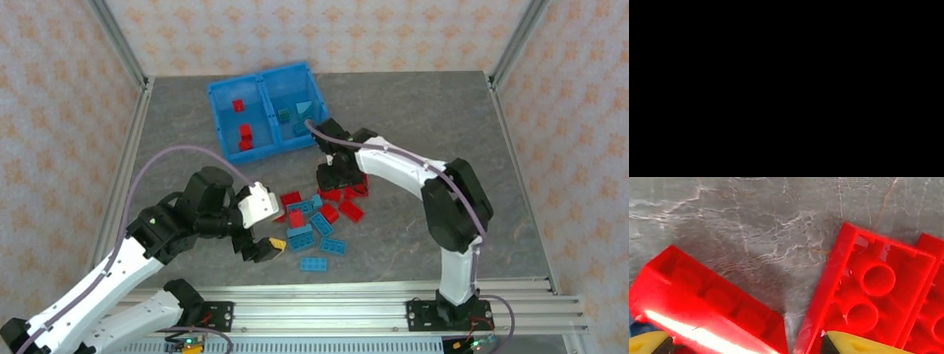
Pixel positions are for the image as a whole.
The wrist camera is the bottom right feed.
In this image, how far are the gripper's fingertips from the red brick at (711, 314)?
approx. 2.5 centimeters
